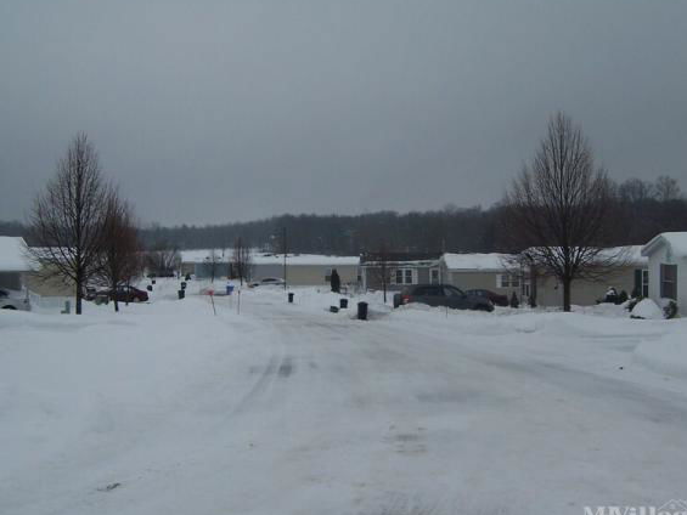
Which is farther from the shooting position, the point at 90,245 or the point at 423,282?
the point at 423,282

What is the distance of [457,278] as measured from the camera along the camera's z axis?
152 feet

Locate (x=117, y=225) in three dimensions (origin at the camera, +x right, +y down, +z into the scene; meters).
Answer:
(-10.72, -1.53, 30.19)

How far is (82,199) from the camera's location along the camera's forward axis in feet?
84.1

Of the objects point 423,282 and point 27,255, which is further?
point 423,282

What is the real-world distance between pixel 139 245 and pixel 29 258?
989 centimetres

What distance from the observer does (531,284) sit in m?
40.4

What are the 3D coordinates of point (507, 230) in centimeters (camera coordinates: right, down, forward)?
(826, -138, 3198)

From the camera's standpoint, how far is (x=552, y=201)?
83.9ft

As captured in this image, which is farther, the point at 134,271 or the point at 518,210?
the point at 134,271

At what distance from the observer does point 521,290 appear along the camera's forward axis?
4534 cm

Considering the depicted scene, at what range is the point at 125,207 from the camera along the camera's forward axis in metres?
34.5

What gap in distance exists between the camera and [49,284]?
40556 millimetres

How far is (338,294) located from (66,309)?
73.8 feet

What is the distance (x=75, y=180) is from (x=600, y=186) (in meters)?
20.9

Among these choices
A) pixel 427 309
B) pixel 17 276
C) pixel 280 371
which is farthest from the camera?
pixel 17 276

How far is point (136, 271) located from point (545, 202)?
26.2 metres

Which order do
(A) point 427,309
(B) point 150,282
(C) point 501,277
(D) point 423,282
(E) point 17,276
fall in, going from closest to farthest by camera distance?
(A) point 427,309 < (E) point 17,276 < (C) point 501,277 < (D) point 423,282 < (B) point 150,282

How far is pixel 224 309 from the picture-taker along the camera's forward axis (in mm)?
34550

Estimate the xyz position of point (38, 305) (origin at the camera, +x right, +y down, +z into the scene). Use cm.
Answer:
(-1637, 258, 3417)

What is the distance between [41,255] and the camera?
3014 centimetres

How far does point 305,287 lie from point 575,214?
51.1m

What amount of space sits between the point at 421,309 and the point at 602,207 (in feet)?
32.6
